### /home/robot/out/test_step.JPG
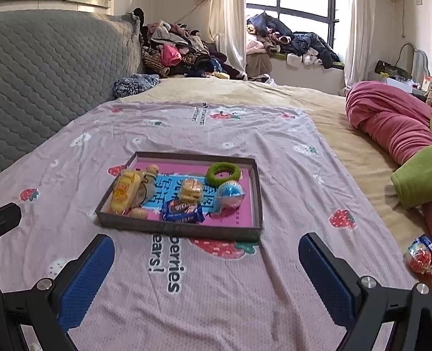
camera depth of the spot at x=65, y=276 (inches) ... 3
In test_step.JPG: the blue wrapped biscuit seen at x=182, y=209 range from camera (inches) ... 15
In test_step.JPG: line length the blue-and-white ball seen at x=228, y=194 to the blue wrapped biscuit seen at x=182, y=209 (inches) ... 3
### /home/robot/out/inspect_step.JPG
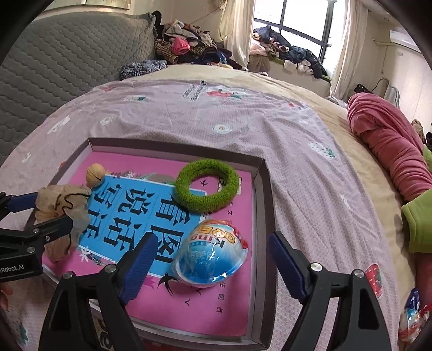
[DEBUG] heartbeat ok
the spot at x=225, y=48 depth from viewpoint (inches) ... 61
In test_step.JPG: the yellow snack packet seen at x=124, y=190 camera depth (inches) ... 16
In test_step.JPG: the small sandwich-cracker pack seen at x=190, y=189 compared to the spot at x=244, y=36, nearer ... small sandwich-cracker pack seen at x=190, y=189
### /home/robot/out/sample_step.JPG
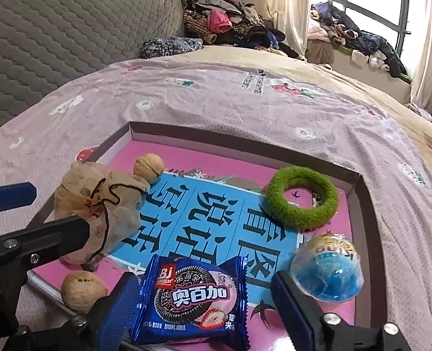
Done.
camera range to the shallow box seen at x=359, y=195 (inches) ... 9
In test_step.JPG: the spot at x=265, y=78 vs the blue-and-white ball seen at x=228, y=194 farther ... spot at x=265, y=78
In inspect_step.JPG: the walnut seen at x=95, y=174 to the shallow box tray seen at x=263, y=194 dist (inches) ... 9
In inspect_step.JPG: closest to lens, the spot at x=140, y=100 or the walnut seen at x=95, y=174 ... walnut seen at x=95, y=174
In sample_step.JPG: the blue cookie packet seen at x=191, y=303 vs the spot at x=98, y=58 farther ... spot at x=98, y=58
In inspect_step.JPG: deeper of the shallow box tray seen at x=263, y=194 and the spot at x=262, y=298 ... shallow box tray seen at x=263, y=194
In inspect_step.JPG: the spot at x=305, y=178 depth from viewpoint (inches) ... 10
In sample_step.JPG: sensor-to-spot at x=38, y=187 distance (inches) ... 9
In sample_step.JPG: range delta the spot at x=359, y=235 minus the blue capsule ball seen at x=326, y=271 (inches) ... 3
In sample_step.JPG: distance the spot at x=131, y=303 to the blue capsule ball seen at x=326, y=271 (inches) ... 4
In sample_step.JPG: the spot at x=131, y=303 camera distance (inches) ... 3
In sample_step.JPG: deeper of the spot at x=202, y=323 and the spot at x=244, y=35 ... spot at x=244, y=35
